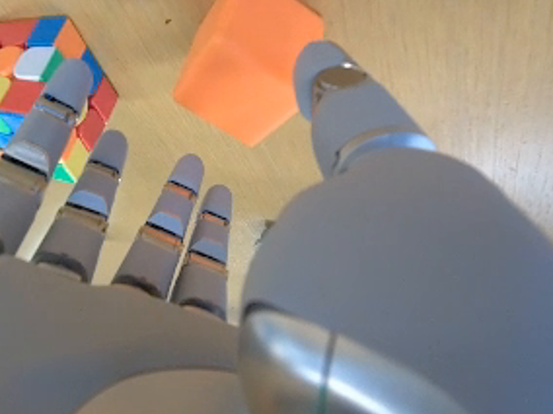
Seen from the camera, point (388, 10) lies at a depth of 18 centimeters.
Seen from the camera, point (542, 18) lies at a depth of 17 centimeters.
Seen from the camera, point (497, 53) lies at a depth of 19 centimeters.
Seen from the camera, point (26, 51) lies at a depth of 19 centimeters.
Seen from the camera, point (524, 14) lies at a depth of 17 centimeters.
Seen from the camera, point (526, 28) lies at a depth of 18 centimeters.
